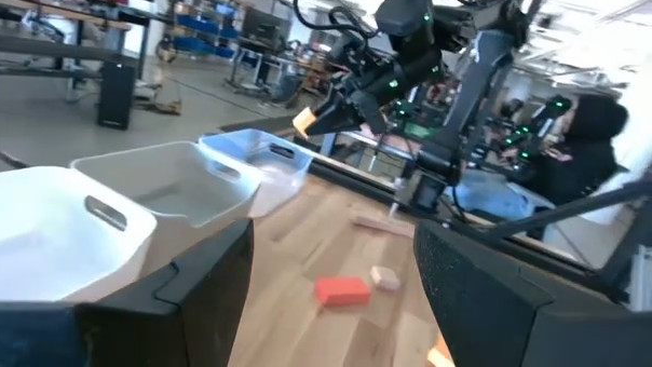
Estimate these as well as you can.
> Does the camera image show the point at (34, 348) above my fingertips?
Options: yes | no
no
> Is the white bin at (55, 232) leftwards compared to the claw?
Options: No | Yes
Yes
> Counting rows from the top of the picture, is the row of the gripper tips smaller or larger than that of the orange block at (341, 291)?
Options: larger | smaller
smaller
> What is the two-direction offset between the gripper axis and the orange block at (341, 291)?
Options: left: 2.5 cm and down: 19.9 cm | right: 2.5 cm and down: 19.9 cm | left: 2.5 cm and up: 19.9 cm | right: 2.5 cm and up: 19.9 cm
right: 2.5 cm and down: 19.9 cm
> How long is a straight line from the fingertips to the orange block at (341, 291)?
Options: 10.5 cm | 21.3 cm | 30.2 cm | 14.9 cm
30.2 cm
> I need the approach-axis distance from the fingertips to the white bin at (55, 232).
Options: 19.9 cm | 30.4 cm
19.9 cm
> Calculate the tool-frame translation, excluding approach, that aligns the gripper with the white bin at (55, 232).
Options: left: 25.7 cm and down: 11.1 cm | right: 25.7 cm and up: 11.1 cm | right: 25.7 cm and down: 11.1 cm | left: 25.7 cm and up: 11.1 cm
left: 25.7 cm and down: 11.1 cm
